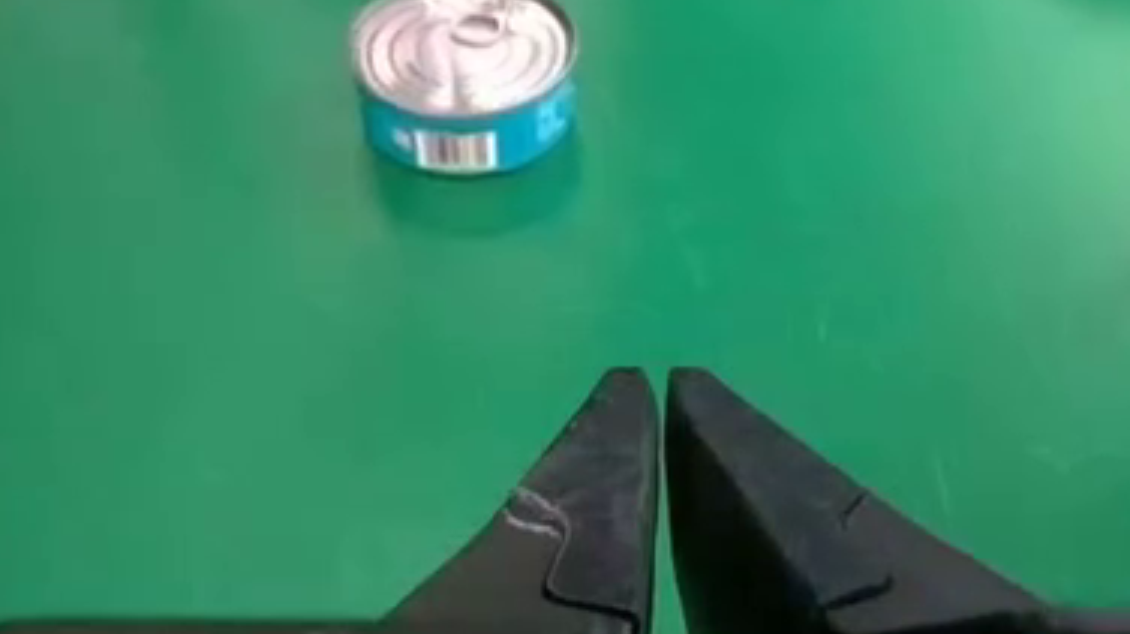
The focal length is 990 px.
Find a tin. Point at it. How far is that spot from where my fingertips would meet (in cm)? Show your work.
Where the fingertips would meet: at (680, 419), depth ≈ 10.9 cm
Tin: at (458, 43), depth ≈ 36.5 cm
Forward = object depth - fingertip depth = 36.5 - 10.9 = 25.6 cm
Right of the fingertips ≈ -5.8 cm
Down from the fingertips ≈ -9.6 cm
Distance = √(forward² + right² + down²) = √(25.6² + (-5.8)² + (-9.6)²) = 27.9 cm
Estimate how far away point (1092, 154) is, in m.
0.38
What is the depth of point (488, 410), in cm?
29.7
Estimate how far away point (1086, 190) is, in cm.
36.5
